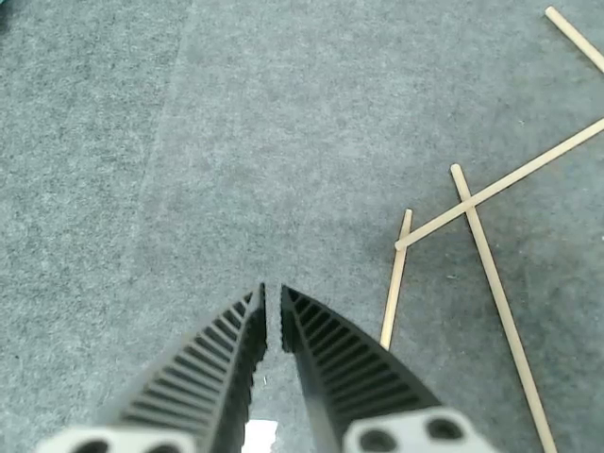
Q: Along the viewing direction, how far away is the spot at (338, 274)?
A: Maybe 25.6 cm.
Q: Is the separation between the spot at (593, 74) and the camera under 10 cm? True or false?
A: False.
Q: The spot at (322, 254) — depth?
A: 26.0 cm or so.
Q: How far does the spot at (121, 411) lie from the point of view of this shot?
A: Approximately 8.1 cm.
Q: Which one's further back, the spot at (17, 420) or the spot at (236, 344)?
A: That's the spot at (17, 420).
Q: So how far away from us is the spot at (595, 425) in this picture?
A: Its depth is about 22.7 cm.
